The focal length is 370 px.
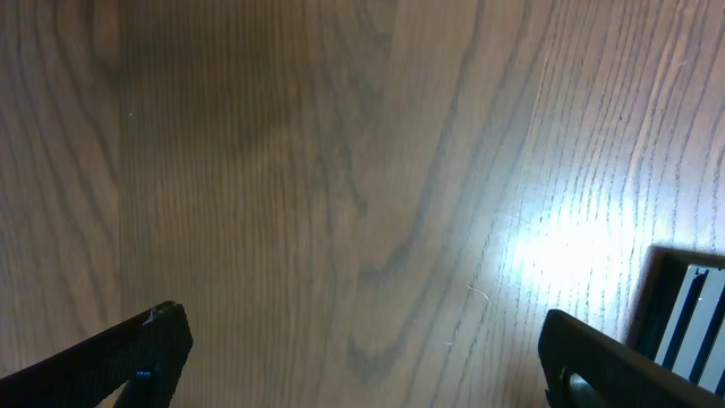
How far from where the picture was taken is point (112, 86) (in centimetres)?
24.6

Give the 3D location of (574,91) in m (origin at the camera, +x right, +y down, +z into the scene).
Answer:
(0.137, -0.071, 0.231)

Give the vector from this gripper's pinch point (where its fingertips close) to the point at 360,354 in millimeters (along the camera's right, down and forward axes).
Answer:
(1, 80, 184)

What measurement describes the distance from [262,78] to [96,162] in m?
0.14

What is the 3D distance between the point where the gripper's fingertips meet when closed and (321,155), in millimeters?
169

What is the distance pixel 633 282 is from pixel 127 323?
302 millimetres

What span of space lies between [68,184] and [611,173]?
1.236 feet

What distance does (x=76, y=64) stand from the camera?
244 mm

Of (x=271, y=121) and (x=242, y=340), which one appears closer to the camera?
(x=271, y=121)

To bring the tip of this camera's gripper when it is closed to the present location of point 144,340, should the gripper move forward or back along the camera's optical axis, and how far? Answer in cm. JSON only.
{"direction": "back", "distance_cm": 1.7}

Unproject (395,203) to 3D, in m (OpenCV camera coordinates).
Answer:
(0.025, 0.001, 0.253)

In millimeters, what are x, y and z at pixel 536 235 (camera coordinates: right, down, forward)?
(122, 22, 252)

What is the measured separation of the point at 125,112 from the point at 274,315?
0.582ft

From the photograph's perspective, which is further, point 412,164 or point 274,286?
point 274,286

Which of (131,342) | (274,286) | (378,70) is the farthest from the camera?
(274,286)

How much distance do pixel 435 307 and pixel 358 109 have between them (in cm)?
15.1

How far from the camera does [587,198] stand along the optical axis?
0.804ft

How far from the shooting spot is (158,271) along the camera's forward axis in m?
0.27

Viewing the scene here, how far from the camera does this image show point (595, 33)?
0.22 meters

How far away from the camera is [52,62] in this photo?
245 mm

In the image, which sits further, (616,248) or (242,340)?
(242,340)

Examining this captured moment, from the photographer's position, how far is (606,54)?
226 millimetres

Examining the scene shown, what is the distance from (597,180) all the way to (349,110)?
17.1cm

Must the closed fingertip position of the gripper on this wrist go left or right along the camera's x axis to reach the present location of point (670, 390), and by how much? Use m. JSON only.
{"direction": "right", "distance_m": 0.049}

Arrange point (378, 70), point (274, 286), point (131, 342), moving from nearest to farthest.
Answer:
point (131, 342)
point (378, 70)
point (274, 286)

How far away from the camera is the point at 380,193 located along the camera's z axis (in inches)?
9.90

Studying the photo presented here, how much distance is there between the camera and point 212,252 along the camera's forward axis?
10.53 inches
